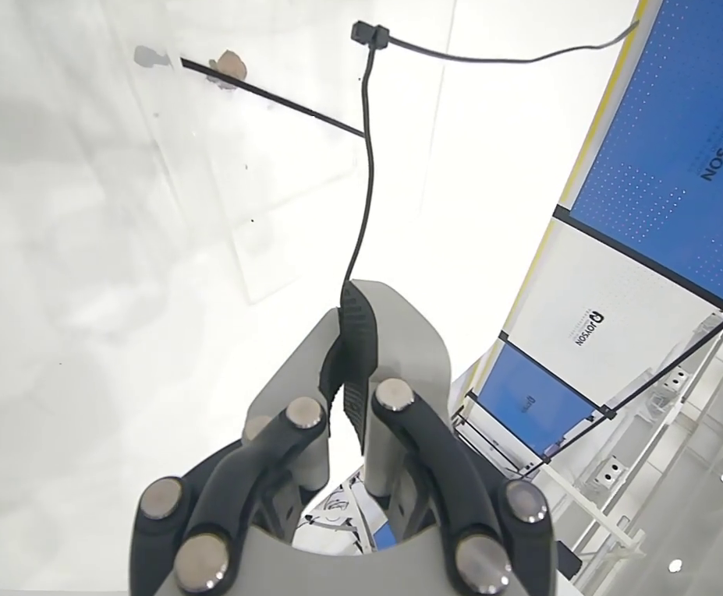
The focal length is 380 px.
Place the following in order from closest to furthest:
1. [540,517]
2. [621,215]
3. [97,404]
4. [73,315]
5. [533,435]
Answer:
[540,517] < [73,315] < [97,404] < [621,215] < [533,435]

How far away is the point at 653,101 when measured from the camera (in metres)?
1.559

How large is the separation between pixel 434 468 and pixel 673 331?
2683 mm

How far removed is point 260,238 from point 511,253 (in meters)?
0.348

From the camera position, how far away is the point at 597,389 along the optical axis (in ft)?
9.320

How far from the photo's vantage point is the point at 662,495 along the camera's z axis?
4536 mm

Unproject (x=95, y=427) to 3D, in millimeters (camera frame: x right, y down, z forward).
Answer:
(-138, 68, 189)

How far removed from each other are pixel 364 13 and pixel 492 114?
0.136m

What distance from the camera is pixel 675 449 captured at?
15.166ft

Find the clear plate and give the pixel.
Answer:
(277, 207)

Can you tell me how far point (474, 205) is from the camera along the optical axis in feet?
1.029

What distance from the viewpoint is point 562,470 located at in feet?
15.642

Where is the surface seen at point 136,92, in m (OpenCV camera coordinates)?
(-0.073, -0.066, 0.115)

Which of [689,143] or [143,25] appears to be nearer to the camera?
[143,25]

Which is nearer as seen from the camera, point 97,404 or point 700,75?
point 97,404

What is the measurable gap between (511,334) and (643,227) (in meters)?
1.626

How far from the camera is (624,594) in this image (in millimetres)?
4178

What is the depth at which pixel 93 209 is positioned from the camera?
0.128m
